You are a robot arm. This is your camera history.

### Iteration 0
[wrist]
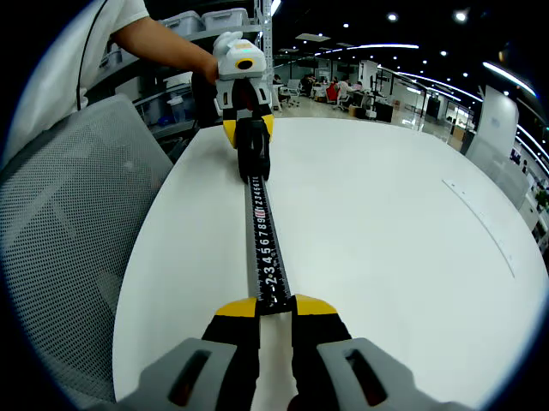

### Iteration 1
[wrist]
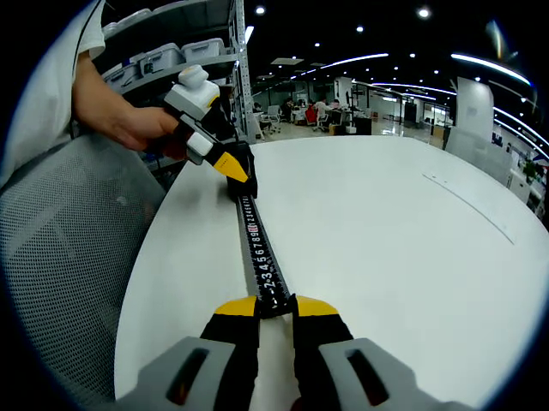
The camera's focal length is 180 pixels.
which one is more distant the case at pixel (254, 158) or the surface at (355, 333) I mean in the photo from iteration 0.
The case at pixel (254, 158)
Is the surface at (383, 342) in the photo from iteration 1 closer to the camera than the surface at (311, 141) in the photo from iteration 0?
Yes
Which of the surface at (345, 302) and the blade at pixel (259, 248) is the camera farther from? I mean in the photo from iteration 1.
The blade at pixel (259, 248)
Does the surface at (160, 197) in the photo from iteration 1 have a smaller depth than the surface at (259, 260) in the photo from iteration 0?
No
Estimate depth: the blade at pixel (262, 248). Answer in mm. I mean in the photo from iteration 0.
159 mm
